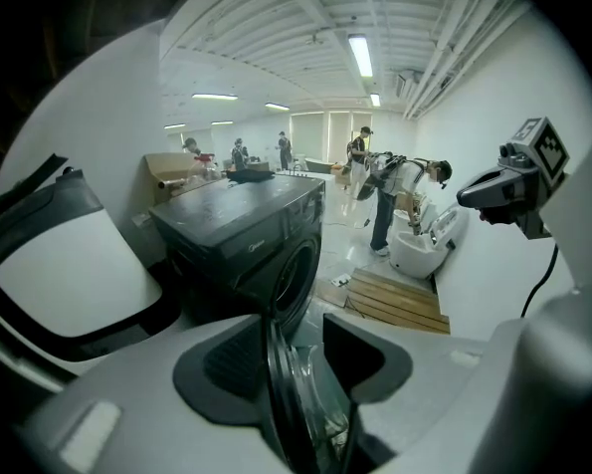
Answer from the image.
Prompt: what depth is the dark front-loading washing machine located at [256, 238] at
In meters, please.
Response: 0.330 m

Prompt: Let me know the depth of point [385, 272]. In meters, please.
Response: 1.628 m

Prompt: What depth does the camera see point [266, 251] at, in meters?
Response: 0.375 m

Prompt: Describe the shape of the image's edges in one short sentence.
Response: The wide-angle lens leaves the corners dark and bends the view.

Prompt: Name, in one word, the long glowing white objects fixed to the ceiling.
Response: Lights

Prompt: Which has more distance from the camera: point [352, 271] or point [241, 225]?
Response: point [352, 271]

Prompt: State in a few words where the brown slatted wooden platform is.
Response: On the floor

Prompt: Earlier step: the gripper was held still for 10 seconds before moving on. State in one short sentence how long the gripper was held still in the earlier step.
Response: The gripper was held still for 10 seconds.

